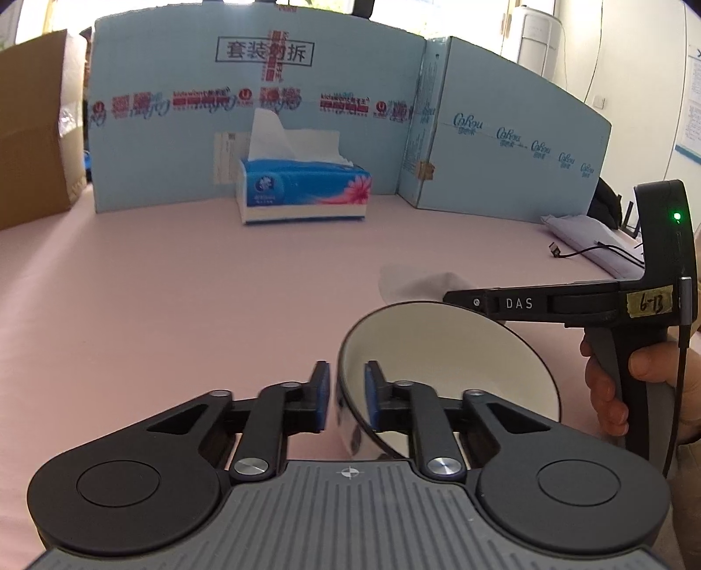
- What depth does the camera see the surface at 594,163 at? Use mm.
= 541
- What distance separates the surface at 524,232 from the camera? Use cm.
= 51.6
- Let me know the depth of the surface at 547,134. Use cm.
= 47.2
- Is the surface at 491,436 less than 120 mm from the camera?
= yes
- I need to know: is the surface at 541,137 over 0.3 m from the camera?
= yes
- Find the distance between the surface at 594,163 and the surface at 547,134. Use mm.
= 199
